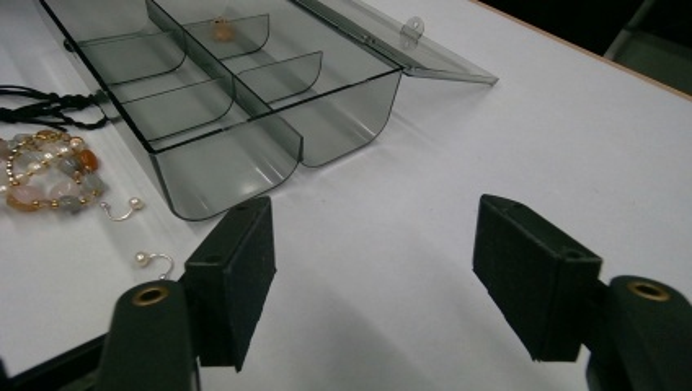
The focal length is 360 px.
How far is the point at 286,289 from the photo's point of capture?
0.452 ft

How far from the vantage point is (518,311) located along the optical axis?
0.08m

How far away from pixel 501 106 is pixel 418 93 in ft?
0.20

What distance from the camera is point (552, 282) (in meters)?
0.07

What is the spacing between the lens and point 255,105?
177 millimetres

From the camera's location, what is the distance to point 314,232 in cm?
15.7

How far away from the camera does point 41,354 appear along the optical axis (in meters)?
0.11

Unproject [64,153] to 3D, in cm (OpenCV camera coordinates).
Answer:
(-12.6, -1.9, 15.8)

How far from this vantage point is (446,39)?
0.32m

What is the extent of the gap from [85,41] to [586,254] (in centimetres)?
29.4

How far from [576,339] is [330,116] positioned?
0.12 meters

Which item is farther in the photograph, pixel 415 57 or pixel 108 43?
pixel 415 57

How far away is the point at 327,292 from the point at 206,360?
0.07 m

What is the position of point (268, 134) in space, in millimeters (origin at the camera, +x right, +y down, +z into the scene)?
(-31, -24, 141)

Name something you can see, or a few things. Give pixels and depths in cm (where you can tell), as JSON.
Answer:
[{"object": "box", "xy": [221, 175], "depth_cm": 13.8}, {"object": "beaded bracelet", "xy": [49, 175]}, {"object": "black cord", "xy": [49, 105]}]

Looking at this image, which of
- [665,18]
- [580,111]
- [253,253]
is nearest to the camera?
[253,253]

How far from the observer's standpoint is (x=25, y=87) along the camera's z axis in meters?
0.19

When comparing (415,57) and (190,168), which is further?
(415,57)
